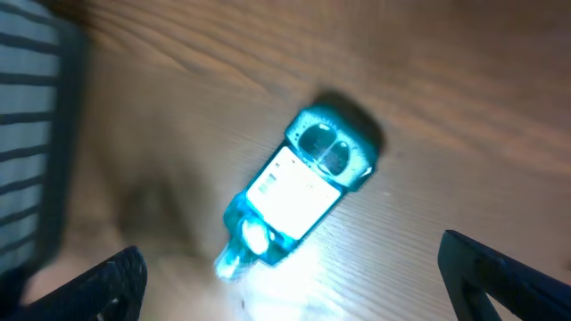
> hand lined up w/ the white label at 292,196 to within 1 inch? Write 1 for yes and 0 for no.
0
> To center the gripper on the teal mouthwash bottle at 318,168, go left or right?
Right
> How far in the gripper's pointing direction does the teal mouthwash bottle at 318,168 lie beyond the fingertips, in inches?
4.9 inches
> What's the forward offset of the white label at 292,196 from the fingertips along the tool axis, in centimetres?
12.2 centimetres
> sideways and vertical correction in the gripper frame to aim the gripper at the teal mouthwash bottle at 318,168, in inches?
1.0 inches to the right, then 1.0 inches down
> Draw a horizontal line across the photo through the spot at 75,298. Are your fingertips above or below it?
Above
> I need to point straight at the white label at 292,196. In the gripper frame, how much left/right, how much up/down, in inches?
0.3 inches to the right, then 1.9 inches down
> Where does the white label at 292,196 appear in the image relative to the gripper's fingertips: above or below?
Above
